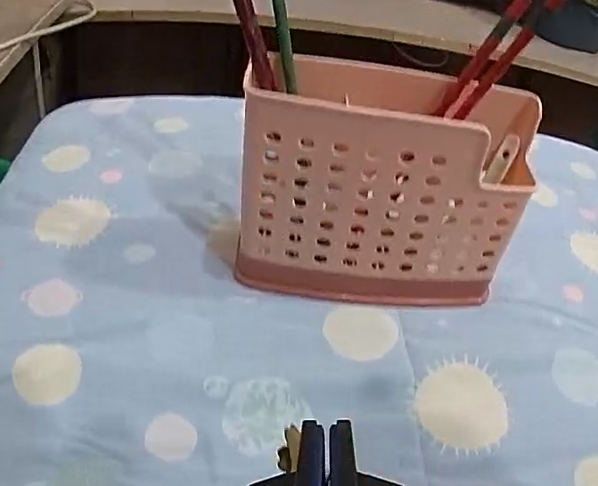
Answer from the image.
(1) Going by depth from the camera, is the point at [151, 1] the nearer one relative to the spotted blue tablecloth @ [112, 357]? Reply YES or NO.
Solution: NO
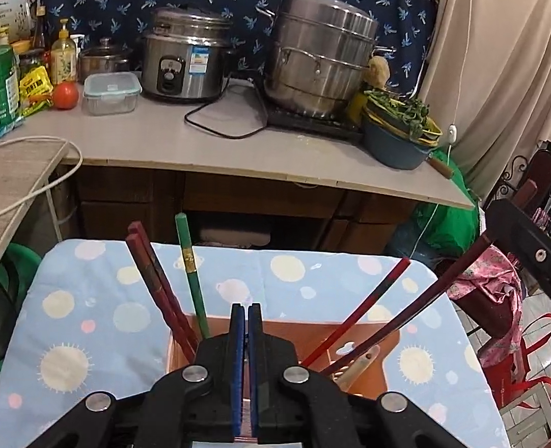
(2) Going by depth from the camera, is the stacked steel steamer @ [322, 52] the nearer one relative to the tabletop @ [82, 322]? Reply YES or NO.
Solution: NO
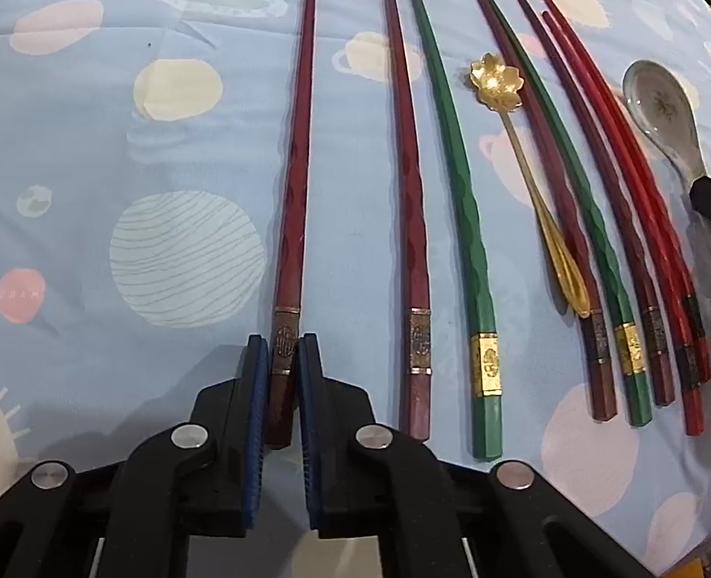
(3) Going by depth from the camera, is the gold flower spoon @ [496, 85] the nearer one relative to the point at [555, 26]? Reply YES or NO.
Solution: YES
